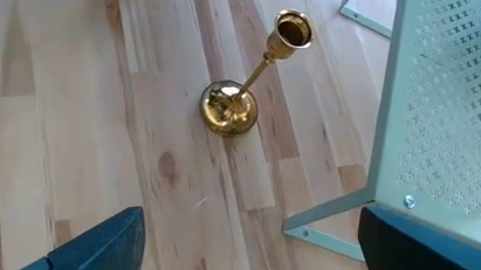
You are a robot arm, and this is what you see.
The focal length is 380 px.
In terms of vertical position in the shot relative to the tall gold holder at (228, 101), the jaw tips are further down.
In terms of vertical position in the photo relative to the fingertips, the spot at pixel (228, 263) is further down.
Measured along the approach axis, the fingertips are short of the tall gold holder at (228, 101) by 311 millimetres.
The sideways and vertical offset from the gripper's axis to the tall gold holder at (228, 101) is 6 millimetres to the left and 33 millimetres down.
